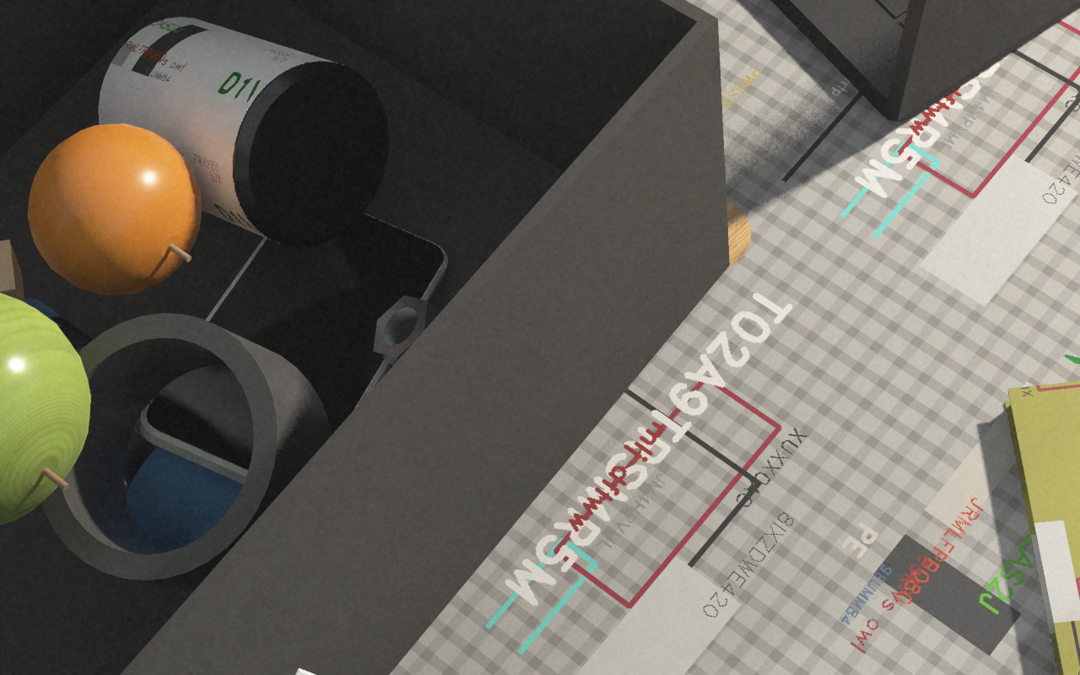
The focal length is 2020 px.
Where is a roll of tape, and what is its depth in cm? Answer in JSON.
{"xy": [116, 411], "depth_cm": 74.4}
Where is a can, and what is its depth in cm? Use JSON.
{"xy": [255, 126], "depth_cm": 76.4}
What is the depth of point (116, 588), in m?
0.797
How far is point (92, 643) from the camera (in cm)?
78.7
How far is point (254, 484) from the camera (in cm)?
68.7
